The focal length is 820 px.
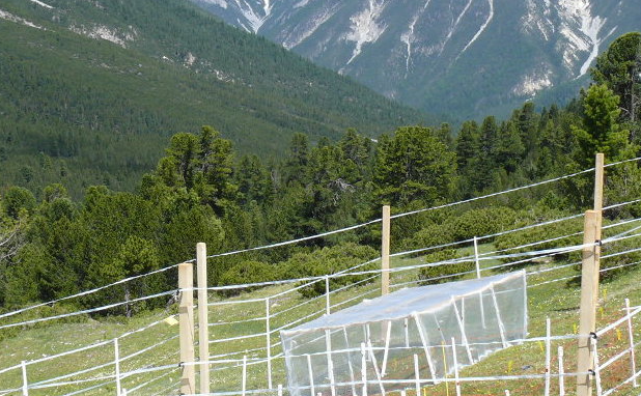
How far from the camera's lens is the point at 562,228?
117 ft

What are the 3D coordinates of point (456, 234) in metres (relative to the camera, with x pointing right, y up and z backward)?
(7.71, -2.08, -46.12)

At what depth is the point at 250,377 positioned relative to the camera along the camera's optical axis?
24781mm

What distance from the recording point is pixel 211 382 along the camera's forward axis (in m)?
25.8

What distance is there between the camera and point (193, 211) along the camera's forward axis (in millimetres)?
60250

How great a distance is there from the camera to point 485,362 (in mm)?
21087

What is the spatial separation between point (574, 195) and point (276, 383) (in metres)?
29.2

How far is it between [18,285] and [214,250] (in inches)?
654

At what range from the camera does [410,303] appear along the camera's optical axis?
21.4 meters

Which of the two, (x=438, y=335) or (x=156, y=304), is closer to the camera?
(x=438, y=335)

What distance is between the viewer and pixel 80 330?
136ft

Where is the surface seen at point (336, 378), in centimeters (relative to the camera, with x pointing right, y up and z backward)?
(40, -452, -2040)

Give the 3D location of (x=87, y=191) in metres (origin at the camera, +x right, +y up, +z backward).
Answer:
(-21.96, 0.58, -79.93)

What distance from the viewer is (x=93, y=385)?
29.0 m

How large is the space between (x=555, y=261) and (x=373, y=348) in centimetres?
1874

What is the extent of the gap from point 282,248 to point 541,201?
102 feet

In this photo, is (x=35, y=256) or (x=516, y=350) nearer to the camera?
(x=516, y=350)

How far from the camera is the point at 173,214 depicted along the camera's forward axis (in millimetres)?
68021

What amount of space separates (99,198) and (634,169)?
43977 millimetres

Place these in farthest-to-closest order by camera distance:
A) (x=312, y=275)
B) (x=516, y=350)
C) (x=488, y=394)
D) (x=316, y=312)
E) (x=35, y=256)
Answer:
(x=35, y=256), (x=312, y=275), (x=316, y=312), (x=516, y=350), (x=488, y=394)

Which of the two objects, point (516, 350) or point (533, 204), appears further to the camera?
point (533, 204)

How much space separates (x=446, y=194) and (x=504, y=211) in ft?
85.8

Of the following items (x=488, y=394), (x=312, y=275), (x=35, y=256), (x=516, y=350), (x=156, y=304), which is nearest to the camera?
(x=488, y=394)
